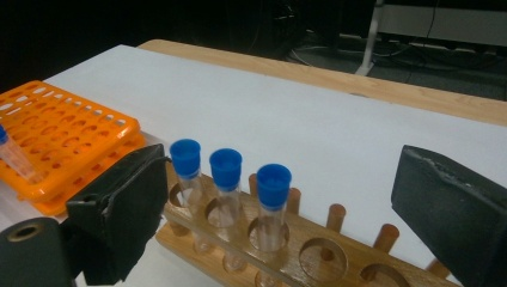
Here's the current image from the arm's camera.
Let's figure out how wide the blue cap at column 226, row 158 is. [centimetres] I'd say 1.4 centimetres.
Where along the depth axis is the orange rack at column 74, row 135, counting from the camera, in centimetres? 28.4 centimetres from the camera.
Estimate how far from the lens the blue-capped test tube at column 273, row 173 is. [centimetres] The depth is 12.3 centimetres.
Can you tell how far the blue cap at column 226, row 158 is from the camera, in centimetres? It's 13.3 centimetres away.
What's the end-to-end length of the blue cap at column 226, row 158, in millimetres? I'd say 22 millimetres.
